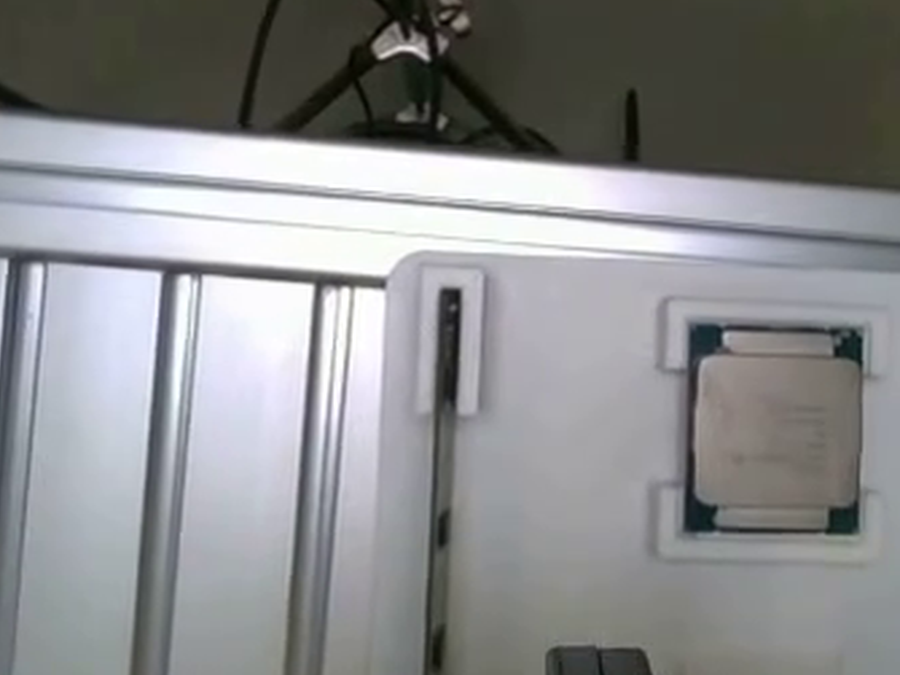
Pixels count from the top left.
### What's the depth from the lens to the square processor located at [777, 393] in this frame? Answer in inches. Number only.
10.3

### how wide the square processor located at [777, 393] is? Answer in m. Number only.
0.043

